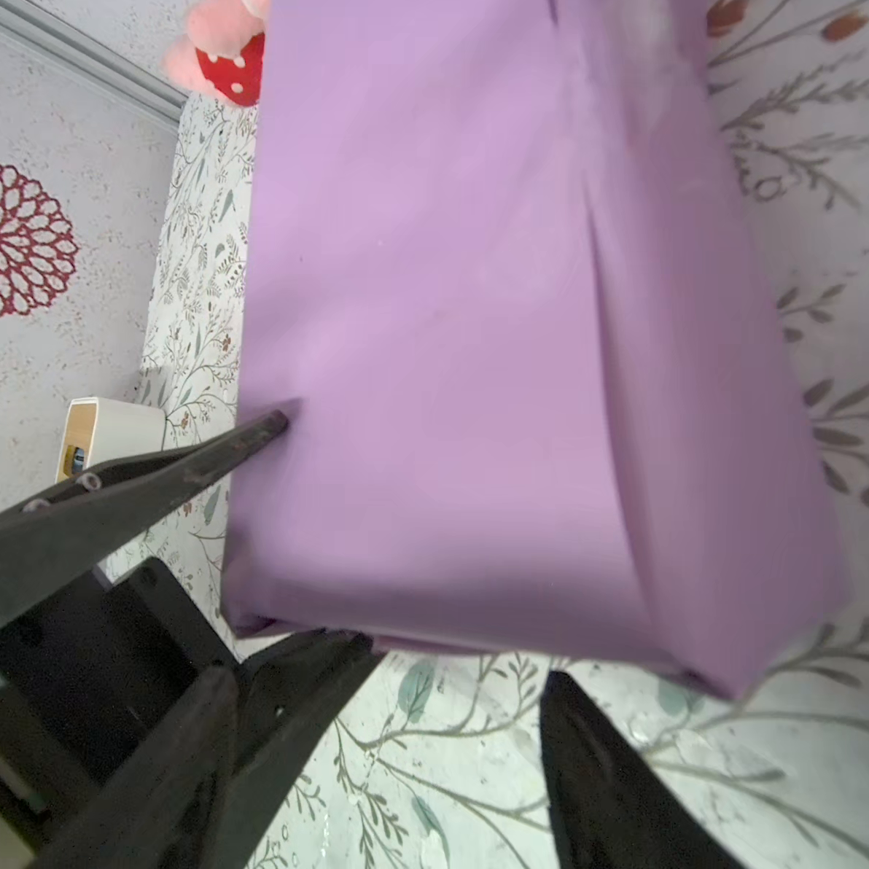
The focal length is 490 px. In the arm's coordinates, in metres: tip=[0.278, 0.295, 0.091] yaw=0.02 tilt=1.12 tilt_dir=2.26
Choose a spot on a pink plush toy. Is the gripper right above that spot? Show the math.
Pink plush toy: pixel (213, 62)
Going straight down, the gripper lands at: (588, 661)
Error right in the picture ~ -0.183 m
Error up in the picture ~ 0.341 m
Picture right, in the arm's axes = (cos(yaw), sin(yaw)) = (cos(0.02), sin(0.02)) = (1.000, 0.020)
Picture up, in the arm's axes = (-sin(yaw), cos(yaw)) = (-0.020, 1.000)
Move = error right * picture right + error up * picture up = -0.183 * (1.000, 0.020) + 0.341 * (-0.020, 1.000) = (-0.190, 0.337) m
Target = tip + move = (0.278, 0.295) + (-0.190, 0.337) = (0.088, 0.632) m
Distance to move = sqrt((-0.190)**2 + 0.337**2) = 0.387 m
Lined up (within 0.02 m)? 0.387 >= 0.02, so no
